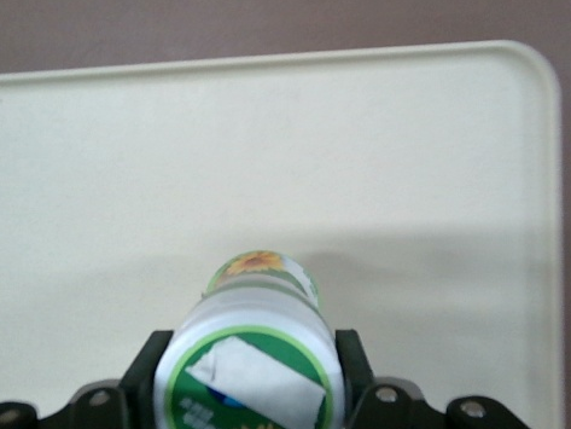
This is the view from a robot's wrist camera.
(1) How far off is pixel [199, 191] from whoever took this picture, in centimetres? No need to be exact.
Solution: About 28 centimetres
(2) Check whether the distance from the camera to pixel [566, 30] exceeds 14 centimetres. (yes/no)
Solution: Yes
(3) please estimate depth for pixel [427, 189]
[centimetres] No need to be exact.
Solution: About 28 centimetres
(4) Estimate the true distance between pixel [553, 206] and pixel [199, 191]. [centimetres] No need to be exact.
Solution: About 21 centimetres
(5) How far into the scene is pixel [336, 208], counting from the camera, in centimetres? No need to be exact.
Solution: About 28 centimetres
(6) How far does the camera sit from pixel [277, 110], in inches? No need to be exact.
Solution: About 11 inches
